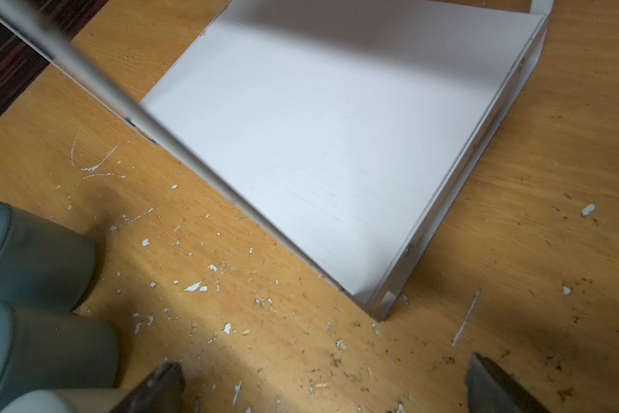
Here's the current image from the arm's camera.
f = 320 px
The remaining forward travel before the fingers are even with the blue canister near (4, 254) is 11.9 cm.
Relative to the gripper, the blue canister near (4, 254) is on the left.
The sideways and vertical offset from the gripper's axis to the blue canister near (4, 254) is 22.2 cm left and 4.7 cm down.
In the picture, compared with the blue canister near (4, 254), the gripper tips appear lower.
